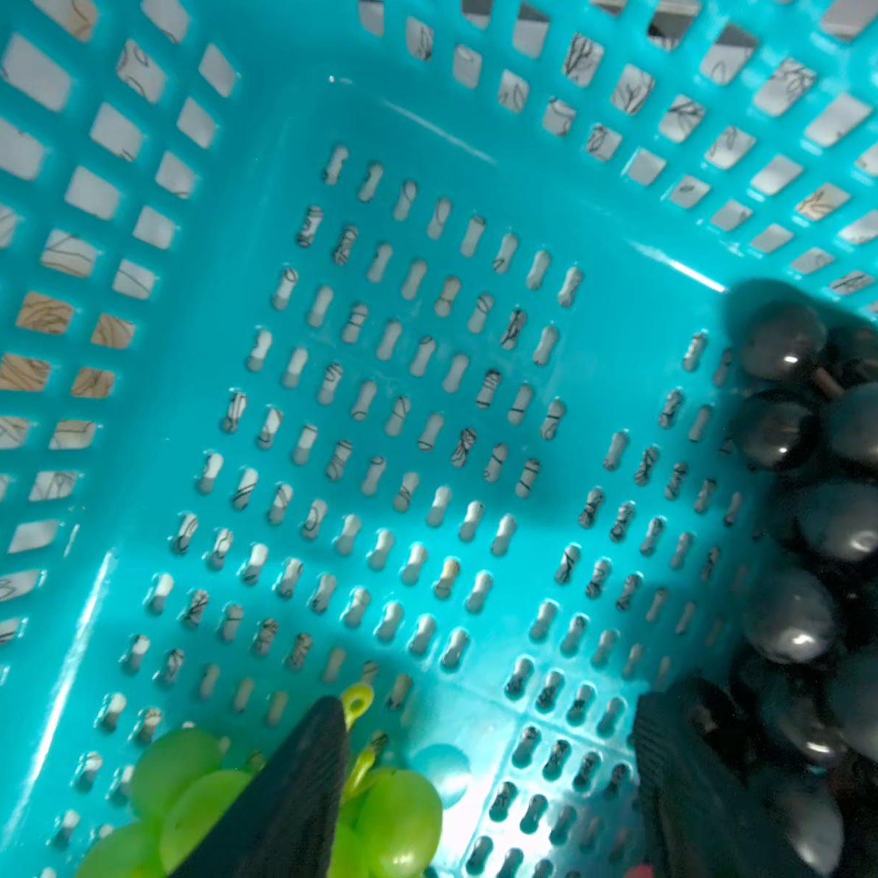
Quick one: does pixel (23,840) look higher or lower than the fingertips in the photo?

In the photo, pixel (23,840) appears lower than the fingertips.

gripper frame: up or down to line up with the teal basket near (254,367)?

Go up.

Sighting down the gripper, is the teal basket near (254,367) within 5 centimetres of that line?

no

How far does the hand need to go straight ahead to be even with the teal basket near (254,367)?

5.1 centimetres along the approach axis.

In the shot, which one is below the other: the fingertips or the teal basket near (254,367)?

In the shot, the fingertips are below the teal basket near (254,367).

